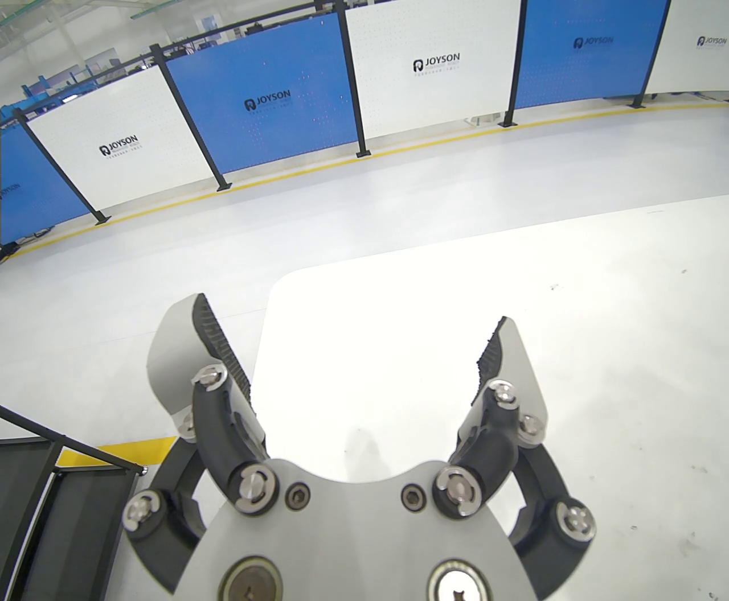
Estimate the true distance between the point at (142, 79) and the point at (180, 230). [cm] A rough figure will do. Somewhere around 120cm.
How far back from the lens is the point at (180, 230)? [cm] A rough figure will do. Roughly 210cm.
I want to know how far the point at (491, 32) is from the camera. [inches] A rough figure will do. Maybe 78in.
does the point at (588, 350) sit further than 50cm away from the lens no
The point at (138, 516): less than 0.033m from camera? no
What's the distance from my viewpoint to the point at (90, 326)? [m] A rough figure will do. Estimated at 1.50m.
